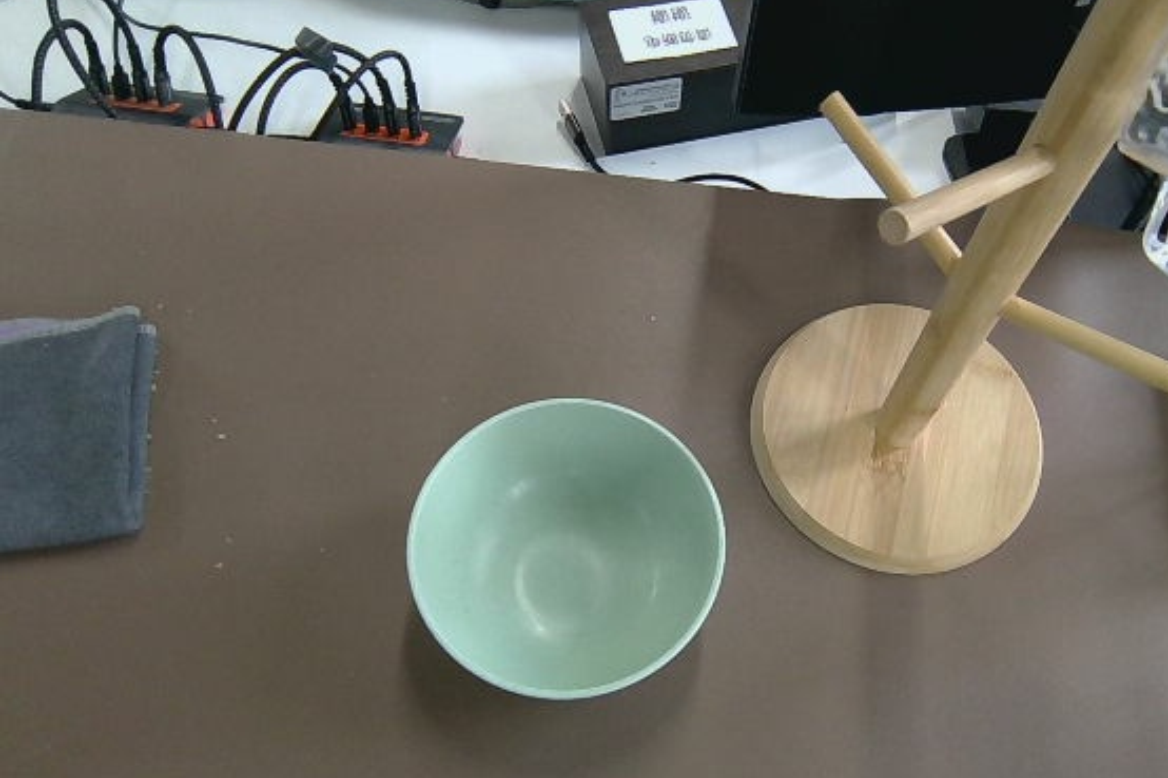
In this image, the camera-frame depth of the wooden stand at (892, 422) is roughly 18.6 in.
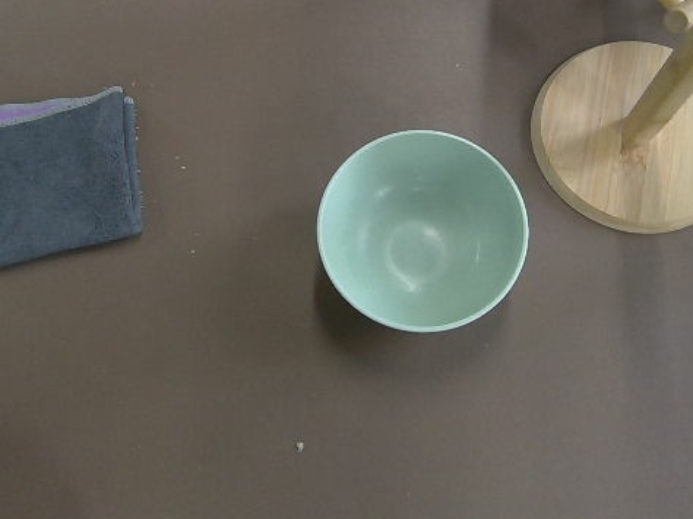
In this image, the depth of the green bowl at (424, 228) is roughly 18.7 in.
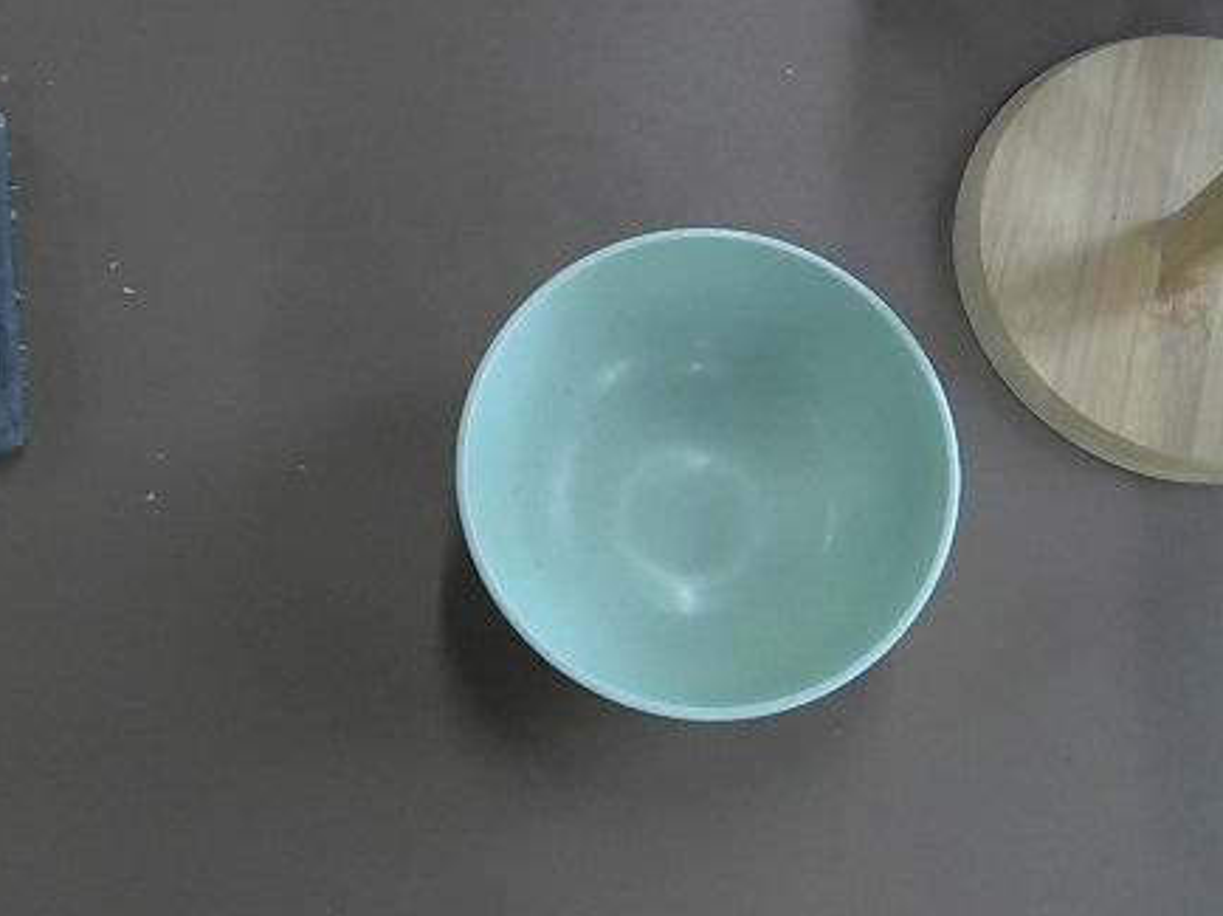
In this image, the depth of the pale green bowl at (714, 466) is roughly 15.5 in.
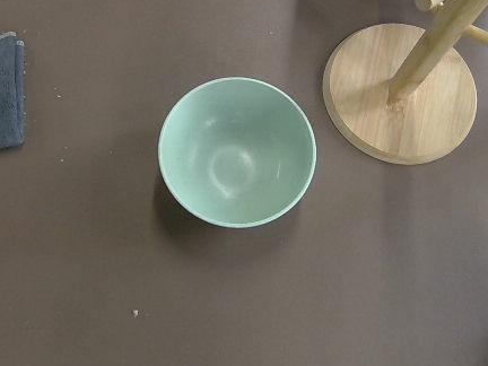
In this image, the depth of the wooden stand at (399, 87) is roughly 19.3 in.
